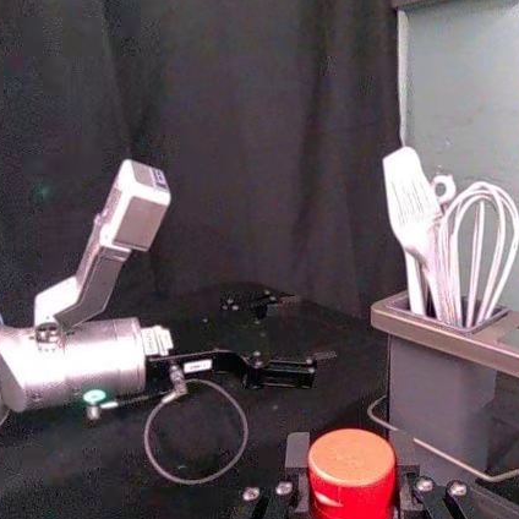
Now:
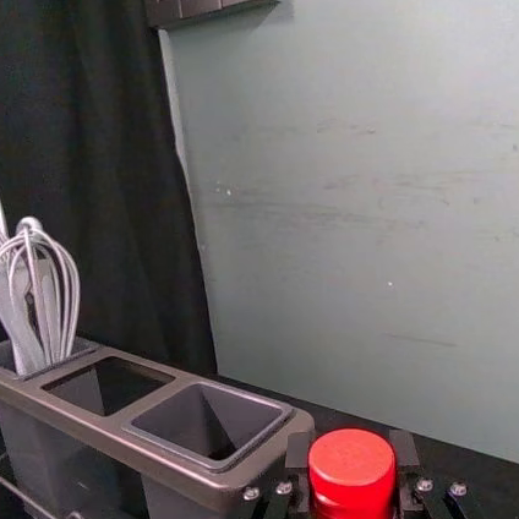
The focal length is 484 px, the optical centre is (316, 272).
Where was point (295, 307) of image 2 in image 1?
[509, 299]
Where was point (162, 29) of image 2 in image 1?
[401, 10]
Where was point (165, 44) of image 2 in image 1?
[403, 25]
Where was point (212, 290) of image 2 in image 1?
hidden
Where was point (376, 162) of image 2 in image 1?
out of view
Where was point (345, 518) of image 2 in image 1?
moved
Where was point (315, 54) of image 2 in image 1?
out of view
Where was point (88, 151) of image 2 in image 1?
[321, 128]
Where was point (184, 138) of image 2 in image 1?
[407, 120]
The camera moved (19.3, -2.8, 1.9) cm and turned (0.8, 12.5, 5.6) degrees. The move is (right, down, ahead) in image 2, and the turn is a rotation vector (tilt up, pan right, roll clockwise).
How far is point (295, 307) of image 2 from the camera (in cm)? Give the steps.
Same point in image 1: (509, 299)
Lens distortion: small
With the camera's turn undone = (509, 299) rotated by (-0.8, -12.5, -5.6) degrees = (397, 291)
Disparity in x = 397 − 295 = 102 px
Pixels from centre = 397 − 316 = 81 px
Depth = (focal length × move right − pixels from centre × move ahead) / disparity = (484 × 19.3 − 81 × 1.9) / 102 = (9341.2 − 153.9) / 102 = 9187.3 / 102 = 90.1 cm
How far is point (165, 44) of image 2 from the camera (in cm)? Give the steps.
Same point in image 1: (403, 25)
Lens distortion: small
With the camera's turn undone = (403, 25) rotated by (-0.8, -12.5, -5.6) degrees = (273, 34)
Disparity in x = 273 − 165 = 108 px
Pixels from centre = 273 − 316 = -43 px
Depth = (focal length × move right − pixels from centre × move ahead) / disparity = (484 × 19.3 − (-43) × 1.9) / 108 = (9341.2 − (-81.7)) / 108 = 9422.9 / 108 = 87.2 cm
